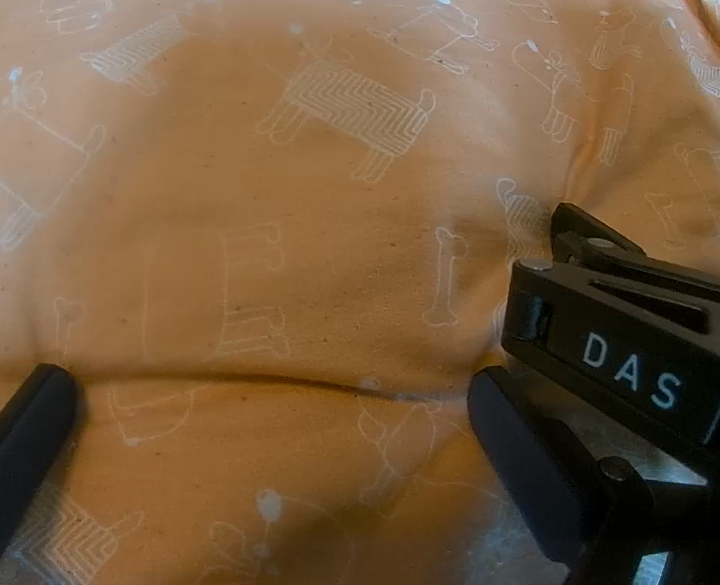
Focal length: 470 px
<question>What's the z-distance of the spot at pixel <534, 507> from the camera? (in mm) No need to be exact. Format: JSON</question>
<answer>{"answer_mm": 81}</answer>
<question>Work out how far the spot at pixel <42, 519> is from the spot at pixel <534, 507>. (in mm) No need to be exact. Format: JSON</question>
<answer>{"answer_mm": 112}</answer>
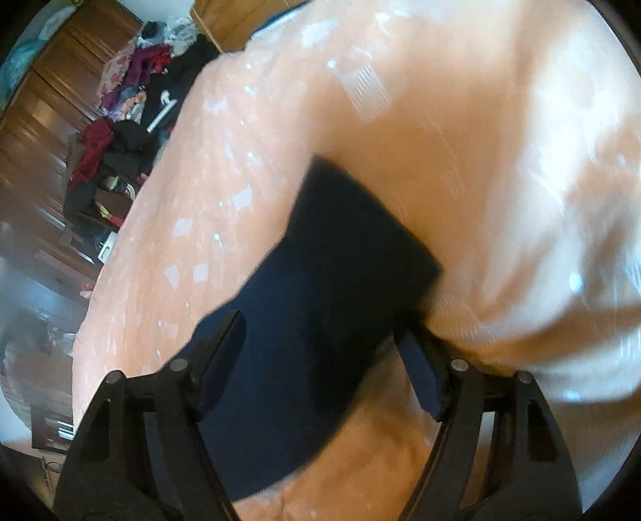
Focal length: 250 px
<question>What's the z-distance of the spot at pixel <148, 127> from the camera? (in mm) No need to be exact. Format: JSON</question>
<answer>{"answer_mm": 896}</answer>
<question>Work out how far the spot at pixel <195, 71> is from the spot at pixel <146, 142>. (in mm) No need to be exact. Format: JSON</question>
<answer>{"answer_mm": 447}</answer>
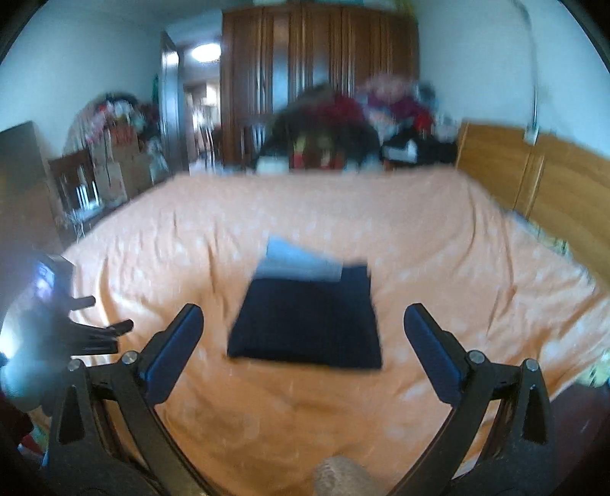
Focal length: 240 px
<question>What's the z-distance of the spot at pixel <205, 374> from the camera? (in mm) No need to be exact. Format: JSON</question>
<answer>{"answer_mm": 308}</answer>
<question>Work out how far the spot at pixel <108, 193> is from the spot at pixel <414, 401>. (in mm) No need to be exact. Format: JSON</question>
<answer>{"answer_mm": 2005}</answer>
